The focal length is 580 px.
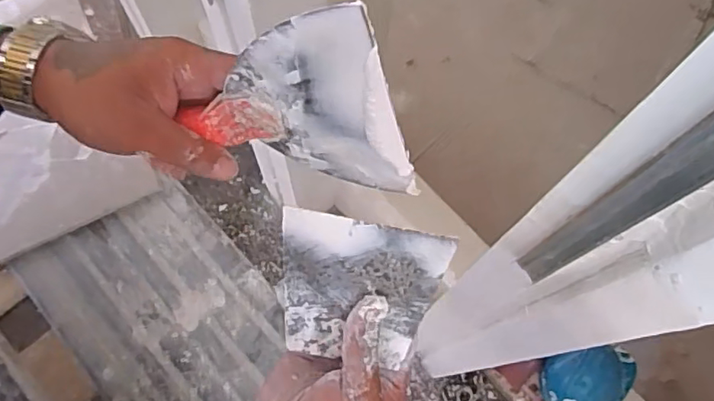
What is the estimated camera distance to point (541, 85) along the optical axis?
2.33m

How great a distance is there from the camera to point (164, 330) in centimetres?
63.8

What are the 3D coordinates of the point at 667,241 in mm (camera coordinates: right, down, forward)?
(278, 37, 517)

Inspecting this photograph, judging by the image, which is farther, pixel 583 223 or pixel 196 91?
pixel 583 223

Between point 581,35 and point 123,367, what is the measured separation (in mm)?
2266

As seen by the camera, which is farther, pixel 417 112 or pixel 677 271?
pixel 417 112

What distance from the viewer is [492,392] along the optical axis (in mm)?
2222

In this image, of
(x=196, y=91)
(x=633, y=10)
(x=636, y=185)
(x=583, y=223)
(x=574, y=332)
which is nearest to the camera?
(x=196, y=91)

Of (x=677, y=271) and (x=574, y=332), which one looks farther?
(x=574, y=332)

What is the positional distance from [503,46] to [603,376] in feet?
4.65

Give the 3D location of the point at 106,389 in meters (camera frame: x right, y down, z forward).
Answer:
(-0.264, 0.199, 0.608)

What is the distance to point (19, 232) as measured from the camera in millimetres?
671

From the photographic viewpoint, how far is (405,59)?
2.52 metres

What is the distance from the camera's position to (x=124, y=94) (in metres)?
0.32

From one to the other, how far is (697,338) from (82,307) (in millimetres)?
2434

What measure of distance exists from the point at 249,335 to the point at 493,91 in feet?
6.48

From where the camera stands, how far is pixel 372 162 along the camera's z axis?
348 millimetres

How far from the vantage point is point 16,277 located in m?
0.64

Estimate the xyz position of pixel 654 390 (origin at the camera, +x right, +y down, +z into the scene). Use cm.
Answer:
(121.7, 77.9, 236.2)

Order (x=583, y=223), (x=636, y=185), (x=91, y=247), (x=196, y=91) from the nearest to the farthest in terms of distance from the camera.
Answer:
1. (x=196, y=91)
2. (x=636, y=185)
3. (x=583, y=223)
4. (x=91, y=247)

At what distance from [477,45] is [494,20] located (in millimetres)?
134

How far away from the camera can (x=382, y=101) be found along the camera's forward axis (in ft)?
0.97

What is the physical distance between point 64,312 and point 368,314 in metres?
0.43
